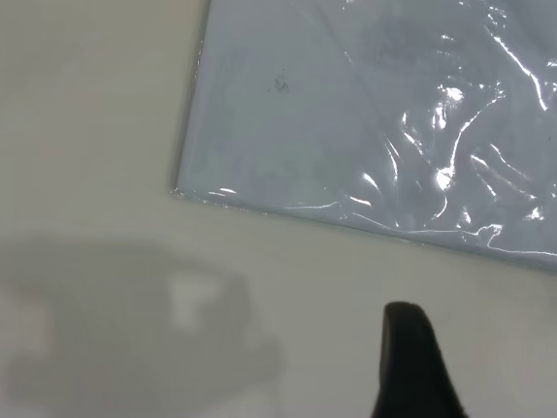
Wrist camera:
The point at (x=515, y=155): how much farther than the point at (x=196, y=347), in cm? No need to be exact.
Roughly 6 centimetres.
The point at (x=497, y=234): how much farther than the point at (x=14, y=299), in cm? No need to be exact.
Roughly 7 centimetres.
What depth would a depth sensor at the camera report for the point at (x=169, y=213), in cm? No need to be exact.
Around 37 centimetres.
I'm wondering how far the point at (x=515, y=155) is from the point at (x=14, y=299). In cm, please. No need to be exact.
The distance is about 34 centimetres.
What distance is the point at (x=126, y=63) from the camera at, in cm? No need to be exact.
It's about 37 centimetres away.
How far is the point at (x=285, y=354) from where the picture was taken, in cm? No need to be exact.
Its depth is about 37 centimetres.
